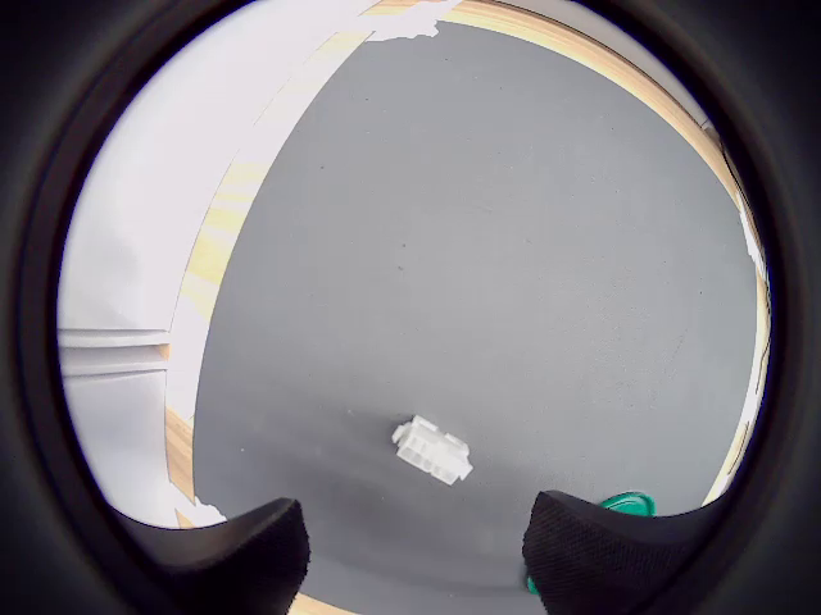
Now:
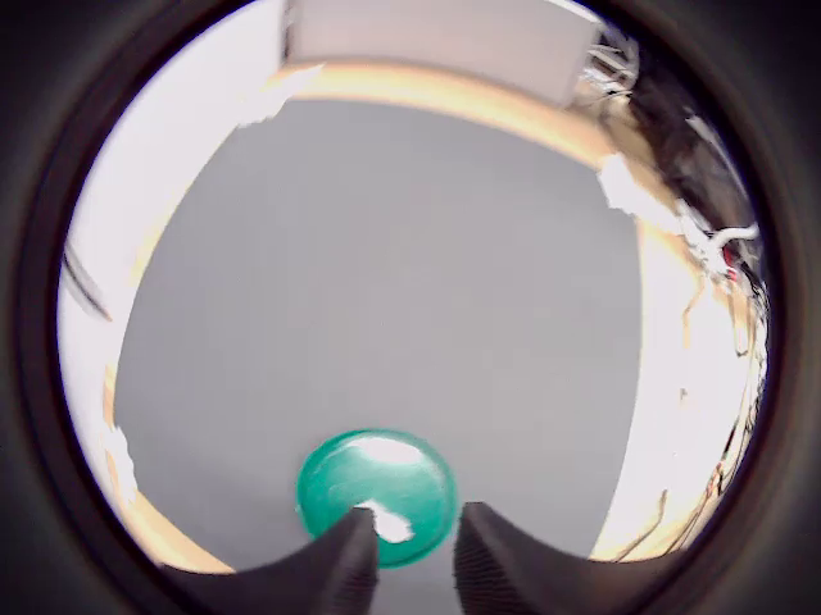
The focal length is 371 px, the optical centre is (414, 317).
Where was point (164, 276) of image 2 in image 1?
[286, 280]
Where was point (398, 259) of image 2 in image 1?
[673, 305]
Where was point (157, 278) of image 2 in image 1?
[265, 282]
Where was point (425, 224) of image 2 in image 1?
[687, 260]
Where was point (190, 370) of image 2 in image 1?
[383, 456]
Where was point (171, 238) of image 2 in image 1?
[285, 204]
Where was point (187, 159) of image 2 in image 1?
[286, 70]
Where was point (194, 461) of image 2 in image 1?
[383, 555]
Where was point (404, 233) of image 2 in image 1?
[676, 270]
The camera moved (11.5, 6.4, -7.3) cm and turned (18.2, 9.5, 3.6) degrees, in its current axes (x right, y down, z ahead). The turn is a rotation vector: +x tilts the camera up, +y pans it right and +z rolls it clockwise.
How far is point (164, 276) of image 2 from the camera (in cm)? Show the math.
In image 1: (286, 280)
Lens distortion: too large to triangulate
Depth by eye: about 20.3 cm
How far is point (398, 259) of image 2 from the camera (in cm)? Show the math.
In image 1: (673, 305)
Lens distortion: too large to triangulate
Depth by eye: about 21.6 cm
